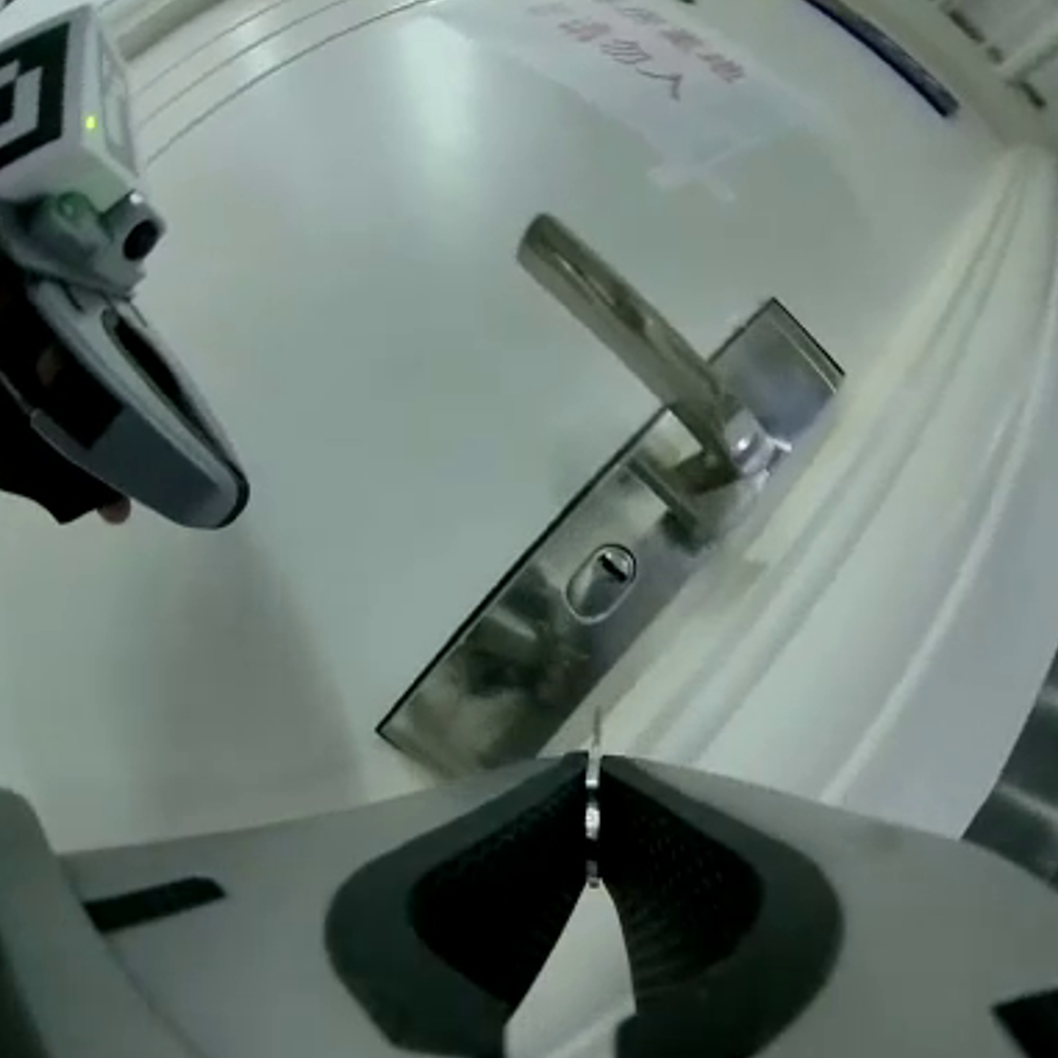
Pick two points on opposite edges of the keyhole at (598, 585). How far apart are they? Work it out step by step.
Physical size ≈ 4.2 cm
Edge pixels: (574, 615), (629, 549)
Size in the image = √((629 − 574)² + (615 − 549)²) = 86 px
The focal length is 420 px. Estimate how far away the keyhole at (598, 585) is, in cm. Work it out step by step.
Distance = focal length × physical size / size in the image = 420 × 4.2 / 86 = 20.5 cm
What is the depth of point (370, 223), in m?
0.187
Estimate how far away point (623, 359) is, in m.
0.157
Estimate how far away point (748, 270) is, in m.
0.230
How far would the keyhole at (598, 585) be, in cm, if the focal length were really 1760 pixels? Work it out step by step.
Distance = focal length × physical size / size in the image = 1760 × 4.2 / 86 = 86.0 cm
